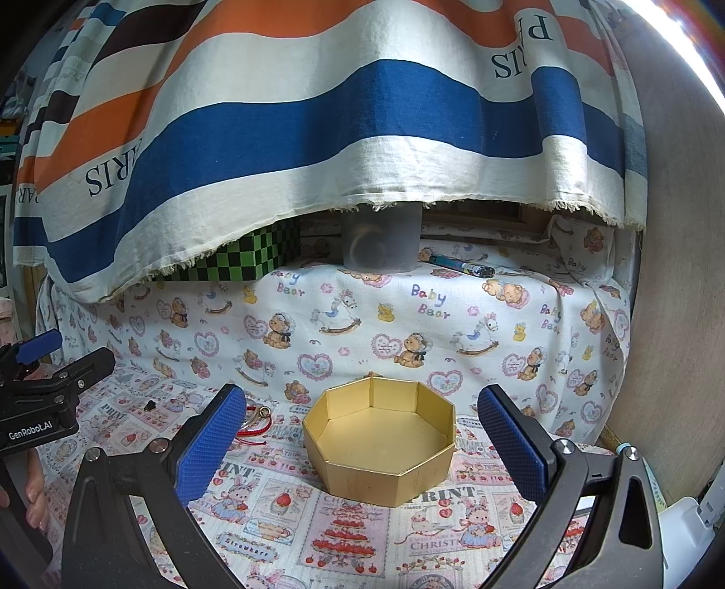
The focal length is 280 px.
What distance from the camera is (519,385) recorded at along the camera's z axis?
9.94 inches

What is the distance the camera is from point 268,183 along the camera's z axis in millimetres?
205

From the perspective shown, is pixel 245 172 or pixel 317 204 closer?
pixel 245 172

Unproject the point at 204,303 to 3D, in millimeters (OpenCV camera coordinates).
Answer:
(-171, -2, 268)

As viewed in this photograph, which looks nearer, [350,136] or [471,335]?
[350,136]

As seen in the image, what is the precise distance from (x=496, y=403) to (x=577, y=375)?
0.852ft

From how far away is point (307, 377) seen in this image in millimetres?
279

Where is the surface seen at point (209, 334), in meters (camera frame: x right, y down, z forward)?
(-0.172, 0.033, 0.279)

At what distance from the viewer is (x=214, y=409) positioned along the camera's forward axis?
0.271 ft

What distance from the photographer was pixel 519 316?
23.1 cm

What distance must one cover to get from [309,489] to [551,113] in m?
0.34

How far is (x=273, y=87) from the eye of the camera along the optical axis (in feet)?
0.58

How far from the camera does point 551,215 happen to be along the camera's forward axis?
31.3cm

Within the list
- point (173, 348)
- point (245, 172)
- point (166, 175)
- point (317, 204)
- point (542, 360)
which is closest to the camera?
point (166, 175)

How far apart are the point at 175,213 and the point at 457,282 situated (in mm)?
236

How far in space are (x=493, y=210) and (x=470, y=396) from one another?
275 millimetres

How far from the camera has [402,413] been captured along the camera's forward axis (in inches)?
10.55

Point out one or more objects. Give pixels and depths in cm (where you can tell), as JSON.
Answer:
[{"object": "green checkered box", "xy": [245, 263], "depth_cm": 22.9}, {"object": "pen", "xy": [460, 265], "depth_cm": 26.6}, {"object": "red cord", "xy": [254, 424]}, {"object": "translucent cup", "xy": [381, 245], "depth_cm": 25.3}, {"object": "wooden wall", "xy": [671, 295]}]
